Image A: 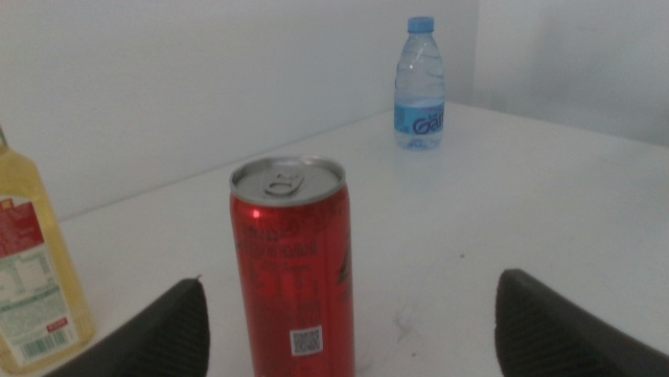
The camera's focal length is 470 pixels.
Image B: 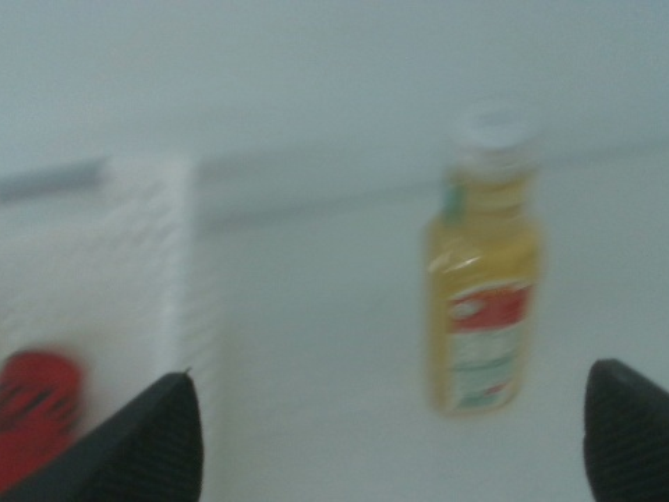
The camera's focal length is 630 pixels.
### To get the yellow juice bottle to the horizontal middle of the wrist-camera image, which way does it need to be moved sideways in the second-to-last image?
right

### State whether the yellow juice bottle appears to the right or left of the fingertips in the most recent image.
right

